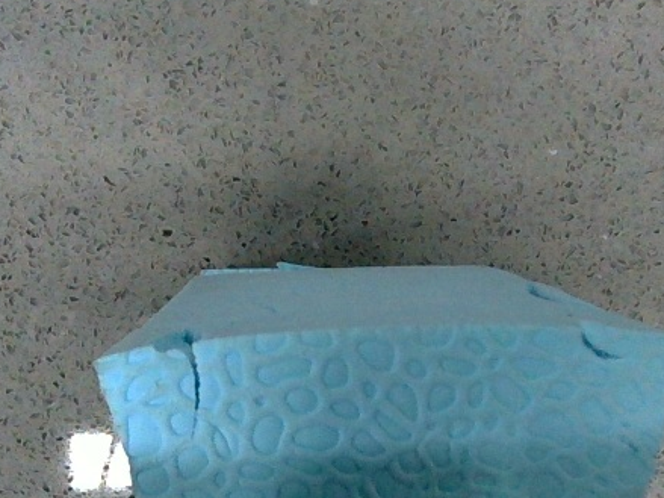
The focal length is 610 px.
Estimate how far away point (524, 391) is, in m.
0.061
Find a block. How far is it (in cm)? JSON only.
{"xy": [392, 463], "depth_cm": 6.1}
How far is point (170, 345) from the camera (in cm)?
6.0
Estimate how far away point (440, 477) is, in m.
0.061
